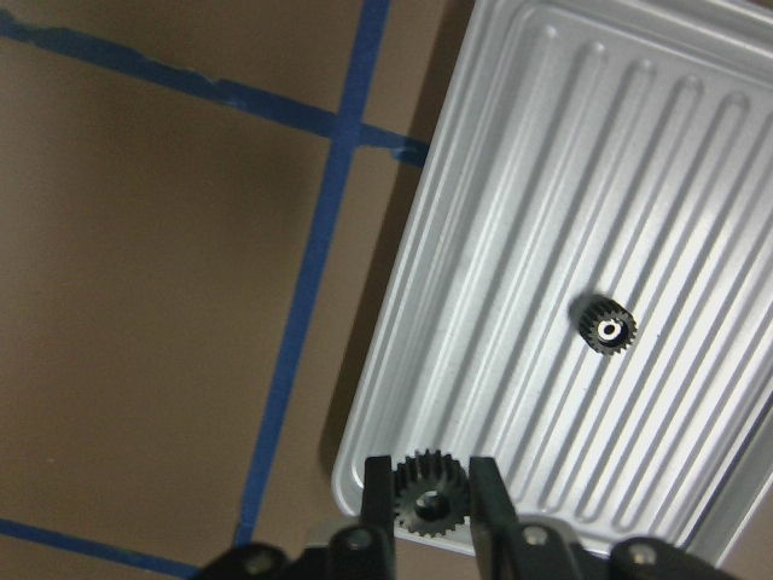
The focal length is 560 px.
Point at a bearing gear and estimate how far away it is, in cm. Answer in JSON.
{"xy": [430, 482], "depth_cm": 14.4}
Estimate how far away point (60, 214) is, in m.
0.235
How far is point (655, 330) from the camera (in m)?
0.249
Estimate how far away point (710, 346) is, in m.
0.252
